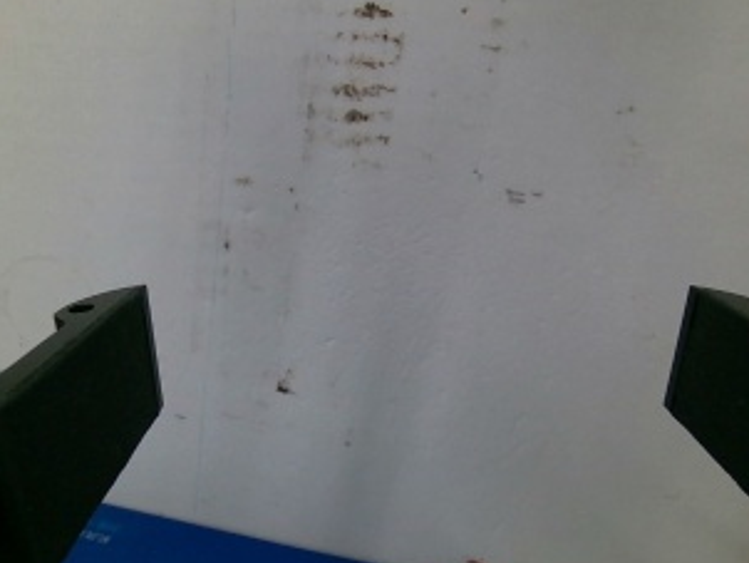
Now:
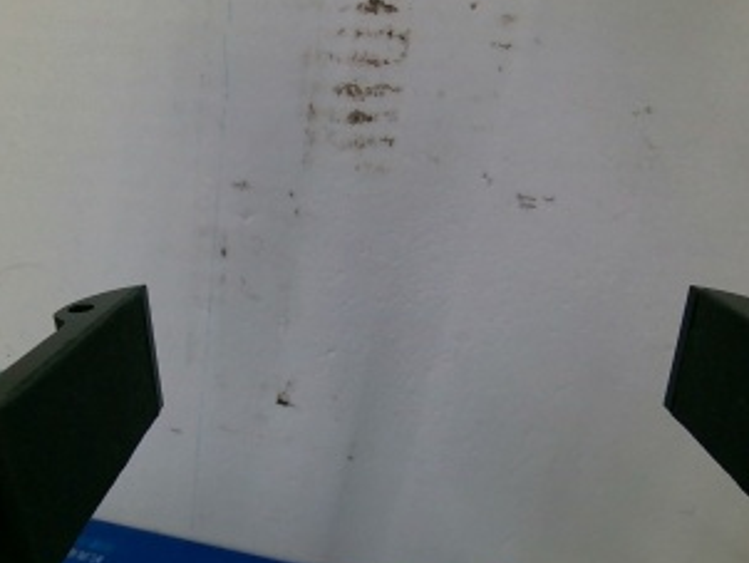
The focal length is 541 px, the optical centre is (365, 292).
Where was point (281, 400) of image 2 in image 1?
[281, 388]
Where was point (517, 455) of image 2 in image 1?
[507, 440]
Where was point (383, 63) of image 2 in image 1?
[378, 65]
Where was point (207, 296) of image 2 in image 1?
[211, 287]
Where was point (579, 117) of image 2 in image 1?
[565, 116]
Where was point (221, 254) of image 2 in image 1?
[225, 247]
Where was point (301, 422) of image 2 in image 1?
[301, 409]
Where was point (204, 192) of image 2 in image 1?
[209, 187]
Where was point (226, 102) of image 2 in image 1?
[230, 103]
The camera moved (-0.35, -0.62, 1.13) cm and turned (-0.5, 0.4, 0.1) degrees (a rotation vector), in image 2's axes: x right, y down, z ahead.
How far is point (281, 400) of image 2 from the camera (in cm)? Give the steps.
In image 1: (281, 388)
Lens distortion: small
Corrected for the turn = (281, 388) rotated by (0.5, -0.4, -0.1) degrees = (277, 383)
Disparity in y = 383 − 400 = -17 px
Pixels from centre = 383 − 292 = 91 px
Depth = (focal length × move down − pixels from centre × move ahead) ÷ disparity = (541 × (-0.62) − 91 × 1.13) ÷ (-17) = (-335.42 − 102.83) ÷ (-17) = -438.25 ÷ (-17) = 25.8 cm
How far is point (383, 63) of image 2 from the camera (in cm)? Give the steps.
In image 1: (378, 65)
Lens distortion: small
Corrected for the turn = (378, 65) rotated by (0.5, -0.4, -0.1) degrees = (374, 59)
Disparity in x = 374 − 383 = -9 px, too small to triangulate
Depth ≈ 22.8 cm
